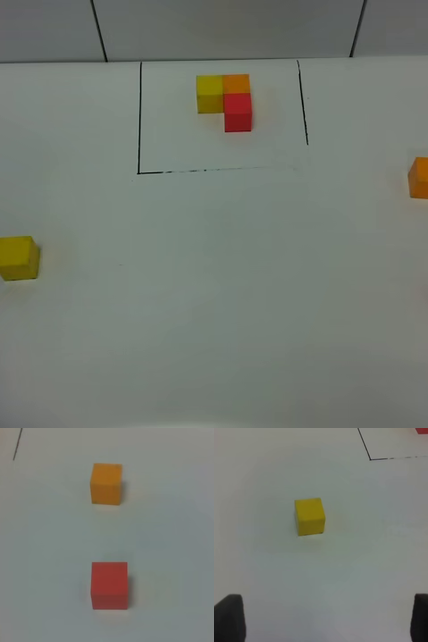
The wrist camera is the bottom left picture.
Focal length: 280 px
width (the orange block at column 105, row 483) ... 4.9 centimetres
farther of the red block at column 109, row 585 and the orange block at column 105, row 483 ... the orange block
